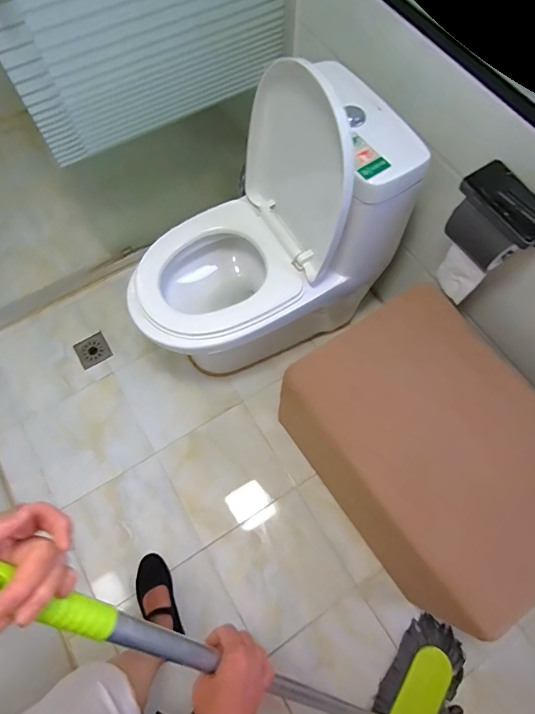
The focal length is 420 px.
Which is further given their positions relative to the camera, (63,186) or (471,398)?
(63,186)

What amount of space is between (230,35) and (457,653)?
1627mm

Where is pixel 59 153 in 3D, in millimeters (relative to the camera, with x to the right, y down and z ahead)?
(-527, -515, 1073)

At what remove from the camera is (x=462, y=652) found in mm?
1076

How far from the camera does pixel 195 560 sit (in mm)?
1153

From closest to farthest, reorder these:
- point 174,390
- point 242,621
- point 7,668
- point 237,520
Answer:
point 7,668 → point 242,621 → point 237,520 → point 174,390

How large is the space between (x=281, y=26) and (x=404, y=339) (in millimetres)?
865

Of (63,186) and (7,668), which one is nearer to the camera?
(7,668)

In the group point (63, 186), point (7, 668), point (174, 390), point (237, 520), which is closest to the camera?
point (7, 668)

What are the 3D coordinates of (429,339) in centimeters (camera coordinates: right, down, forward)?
(44.2, -4.8, 115.4)

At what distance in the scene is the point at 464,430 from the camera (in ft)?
3.733

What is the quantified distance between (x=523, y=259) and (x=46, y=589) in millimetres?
1016

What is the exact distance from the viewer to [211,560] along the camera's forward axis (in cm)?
115.3

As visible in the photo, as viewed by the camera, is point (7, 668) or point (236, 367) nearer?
point (7, 668)

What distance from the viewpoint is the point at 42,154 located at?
1.614 m

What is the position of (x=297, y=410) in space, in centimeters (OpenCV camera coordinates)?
(9.0, 16.1, 128.0)

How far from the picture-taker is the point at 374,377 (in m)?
1.227

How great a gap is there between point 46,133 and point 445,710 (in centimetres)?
167.2

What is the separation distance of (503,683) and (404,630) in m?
0.264

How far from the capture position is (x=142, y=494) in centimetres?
121.0

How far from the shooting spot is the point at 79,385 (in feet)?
4.432

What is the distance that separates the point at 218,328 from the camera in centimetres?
101.4

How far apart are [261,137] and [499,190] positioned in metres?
0.514
